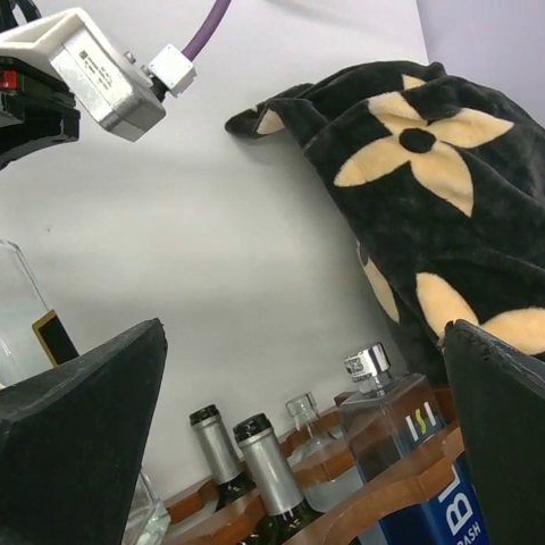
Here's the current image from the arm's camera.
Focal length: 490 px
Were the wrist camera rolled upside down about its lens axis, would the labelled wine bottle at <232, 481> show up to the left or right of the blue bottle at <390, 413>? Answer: right
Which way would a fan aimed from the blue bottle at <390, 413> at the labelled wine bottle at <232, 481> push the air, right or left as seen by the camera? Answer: left
